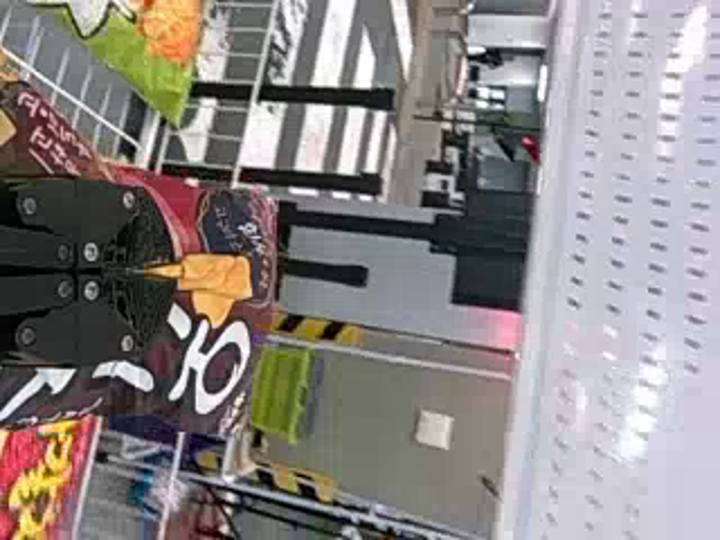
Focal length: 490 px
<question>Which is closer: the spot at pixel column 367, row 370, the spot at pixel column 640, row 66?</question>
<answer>the spot at pixel column 640, row 66</answer>
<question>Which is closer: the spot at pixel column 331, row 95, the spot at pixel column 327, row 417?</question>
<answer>the spot at pixel column 331, row 95</answer>
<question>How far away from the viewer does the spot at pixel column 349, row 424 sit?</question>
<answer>2.02m</answer>
